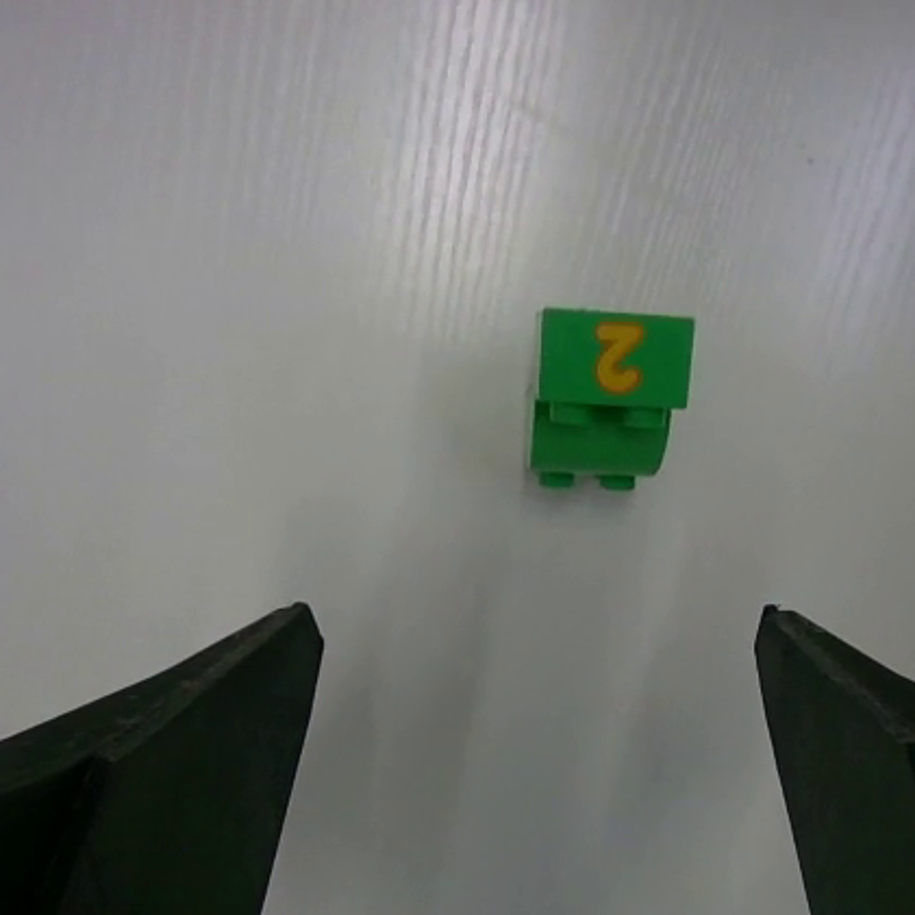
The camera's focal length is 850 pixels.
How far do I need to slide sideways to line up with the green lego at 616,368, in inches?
0.6 inches right.

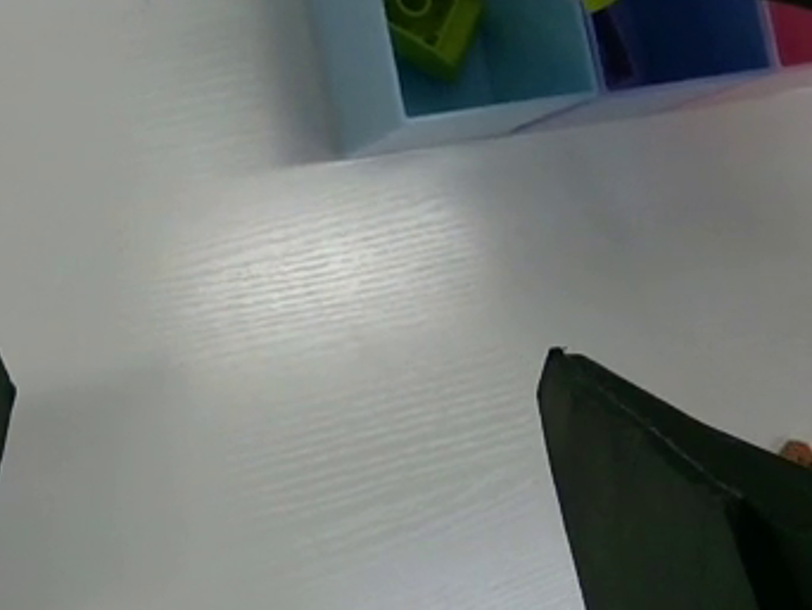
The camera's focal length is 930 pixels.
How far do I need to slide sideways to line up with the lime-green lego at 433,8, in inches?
2.2 inches right.

